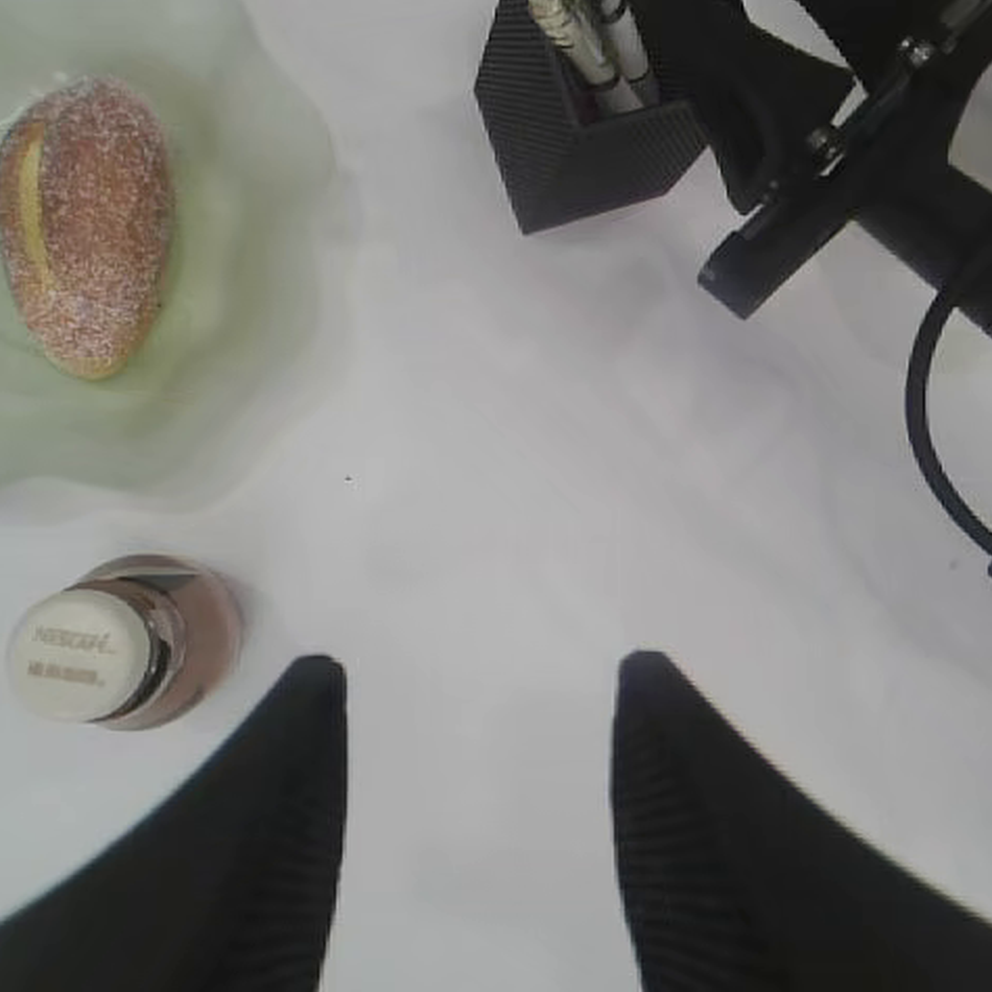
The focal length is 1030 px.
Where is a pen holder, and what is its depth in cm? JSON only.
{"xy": [571, 166], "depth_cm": 38.2}
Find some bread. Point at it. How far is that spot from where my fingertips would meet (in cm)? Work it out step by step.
Where the fingertips would meet: at (482, 728), depth ≈ 12.0 cm
Bread: at (82, 193), depth ≈ 36.7 cm
Ahead = object depth - fingertip depth = 36.7 - 12.0 = 24.7 cm
Right of the fingertips ≈ -13.7 cm
Down from the fingertips ≈ -12.5 cm
Total distance = √(ahead² + right² + down²) = √(24.7² + (-13.7)² + (-12.5)²) = 30.9 cm
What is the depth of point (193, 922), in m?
0.068
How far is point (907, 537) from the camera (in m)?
0.461
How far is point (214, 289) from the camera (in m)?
0.431
